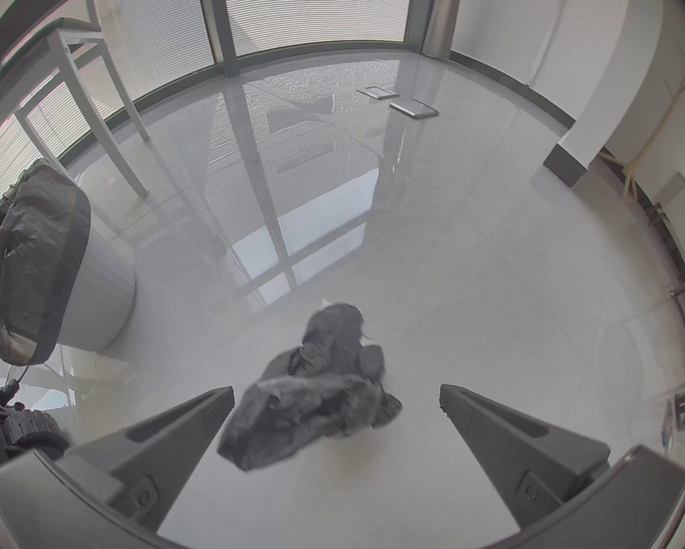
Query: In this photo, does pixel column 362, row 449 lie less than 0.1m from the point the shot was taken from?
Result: Nope
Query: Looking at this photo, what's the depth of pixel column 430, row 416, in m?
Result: I'd estimate 0.220m.
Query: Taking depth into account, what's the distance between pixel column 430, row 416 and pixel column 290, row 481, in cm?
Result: Around 17.8cm.
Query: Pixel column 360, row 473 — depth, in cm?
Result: It's 18.8cm away.
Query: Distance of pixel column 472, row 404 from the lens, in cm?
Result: 6.8cm, roughly.
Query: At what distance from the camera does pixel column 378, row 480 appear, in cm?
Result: I'd estimate 18.3cm.
